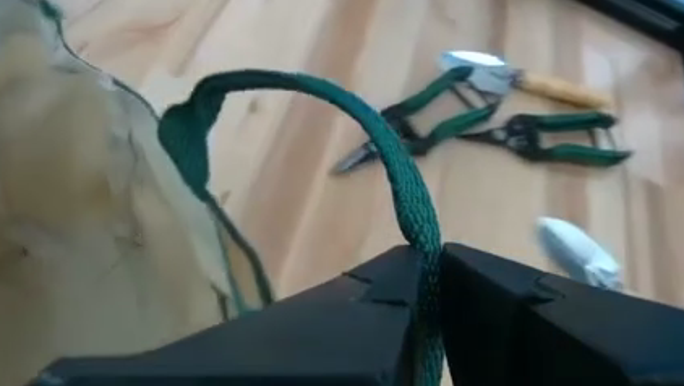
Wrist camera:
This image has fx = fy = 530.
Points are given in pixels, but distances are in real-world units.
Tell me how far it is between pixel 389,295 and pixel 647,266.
42.8 cm

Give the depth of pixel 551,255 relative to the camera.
39.1 cm

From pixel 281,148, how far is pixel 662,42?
51.7 cm

